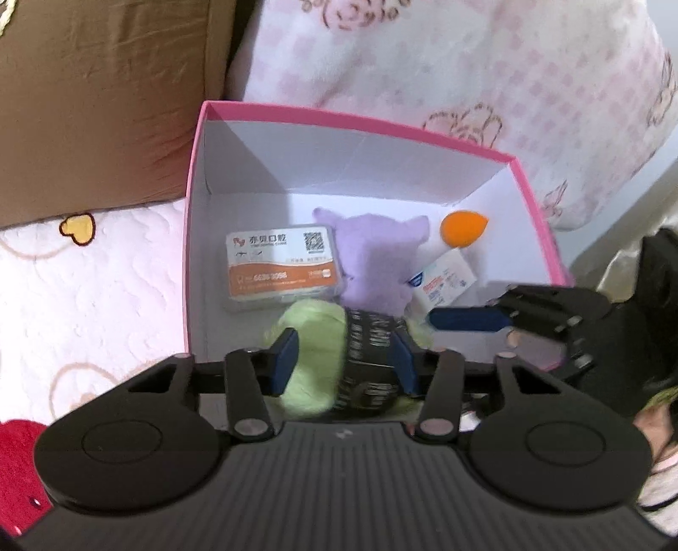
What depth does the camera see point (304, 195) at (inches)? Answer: 11.5 in
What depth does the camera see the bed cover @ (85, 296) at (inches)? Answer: 7.4 in
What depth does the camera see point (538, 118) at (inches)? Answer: 9.9 in
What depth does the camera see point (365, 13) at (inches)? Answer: 5.8 in
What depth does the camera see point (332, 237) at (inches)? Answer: 10.0 in
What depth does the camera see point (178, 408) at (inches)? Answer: 2.4 in
